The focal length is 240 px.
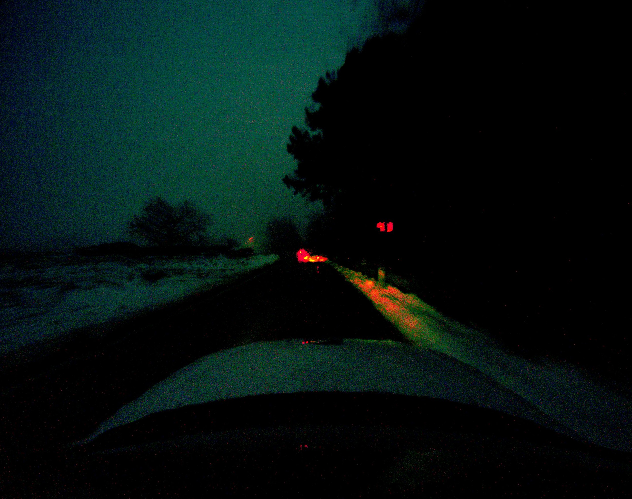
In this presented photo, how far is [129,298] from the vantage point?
7.15 m

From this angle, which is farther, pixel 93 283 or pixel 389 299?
pixel 93 283

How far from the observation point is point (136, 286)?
8.80 meters

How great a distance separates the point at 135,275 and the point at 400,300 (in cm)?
1347

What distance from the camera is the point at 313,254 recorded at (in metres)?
23.7

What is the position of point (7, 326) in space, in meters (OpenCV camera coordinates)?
(-6.13, 1.51, 4.63)

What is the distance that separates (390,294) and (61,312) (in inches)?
343

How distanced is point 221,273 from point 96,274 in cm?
643

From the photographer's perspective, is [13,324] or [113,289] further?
[113,289]

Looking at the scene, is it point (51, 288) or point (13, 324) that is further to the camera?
point (51, 288)

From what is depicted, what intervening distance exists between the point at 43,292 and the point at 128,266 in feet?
43.5

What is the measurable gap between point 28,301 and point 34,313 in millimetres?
1818

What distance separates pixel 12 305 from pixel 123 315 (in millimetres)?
3737

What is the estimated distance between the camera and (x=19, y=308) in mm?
6004

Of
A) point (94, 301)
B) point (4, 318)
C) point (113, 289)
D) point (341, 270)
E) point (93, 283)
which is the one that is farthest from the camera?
point (341, 270)

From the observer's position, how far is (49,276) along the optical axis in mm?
12081

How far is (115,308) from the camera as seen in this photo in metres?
5.96

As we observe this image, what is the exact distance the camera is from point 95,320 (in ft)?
16.2

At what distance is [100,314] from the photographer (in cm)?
554

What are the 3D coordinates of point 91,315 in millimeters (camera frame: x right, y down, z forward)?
(-5304, 1543, 5473)

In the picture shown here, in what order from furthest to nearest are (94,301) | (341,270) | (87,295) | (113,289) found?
(341,270) > (113,289) > (87,295) > (94,301)

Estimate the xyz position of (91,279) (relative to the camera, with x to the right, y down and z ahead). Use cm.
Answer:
(-1036, 142, 1072)

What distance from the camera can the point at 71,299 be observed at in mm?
6917
